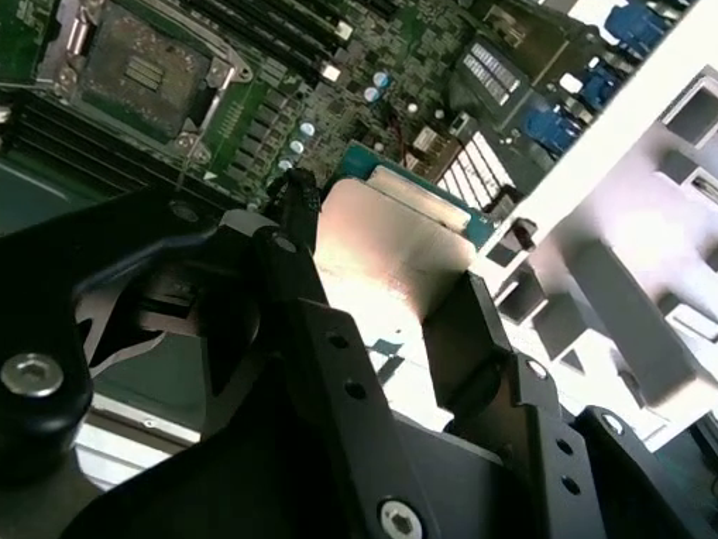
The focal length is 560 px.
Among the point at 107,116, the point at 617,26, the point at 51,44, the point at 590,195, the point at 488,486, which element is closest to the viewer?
the point at 488,486

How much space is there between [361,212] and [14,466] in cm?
9.9

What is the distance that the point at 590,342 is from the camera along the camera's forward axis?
1.440 feet

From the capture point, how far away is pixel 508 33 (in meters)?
0.241

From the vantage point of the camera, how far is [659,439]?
0.510m

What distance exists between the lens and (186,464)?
0.218 feet

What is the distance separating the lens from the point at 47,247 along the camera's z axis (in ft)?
0.269

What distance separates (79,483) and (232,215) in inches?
2.81

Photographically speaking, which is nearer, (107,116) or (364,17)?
(364,17)

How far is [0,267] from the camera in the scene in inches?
2.93

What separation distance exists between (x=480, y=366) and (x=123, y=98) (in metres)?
0.270

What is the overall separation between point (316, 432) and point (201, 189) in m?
0.297

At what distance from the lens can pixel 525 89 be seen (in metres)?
0.216

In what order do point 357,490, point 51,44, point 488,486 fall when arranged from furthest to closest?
point 51,44 > point 488,486 > point 357,490

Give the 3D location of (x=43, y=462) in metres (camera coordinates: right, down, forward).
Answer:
(-0.036, 0.022, 0.061)

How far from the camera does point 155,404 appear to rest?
248mm

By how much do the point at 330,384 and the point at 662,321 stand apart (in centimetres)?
29.3

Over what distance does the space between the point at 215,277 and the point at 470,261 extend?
0.075m

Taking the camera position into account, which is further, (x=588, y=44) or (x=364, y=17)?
(x=364, y=17)

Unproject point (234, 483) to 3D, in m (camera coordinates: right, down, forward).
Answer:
(-0.015, 0.026, 0.067)

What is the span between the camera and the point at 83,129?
32.1 cm

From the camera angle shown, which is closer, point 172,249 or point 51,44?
point 172,249

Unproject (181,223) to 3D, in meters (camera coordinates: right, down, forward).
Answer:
(-0.033, -0.009, 0.104)
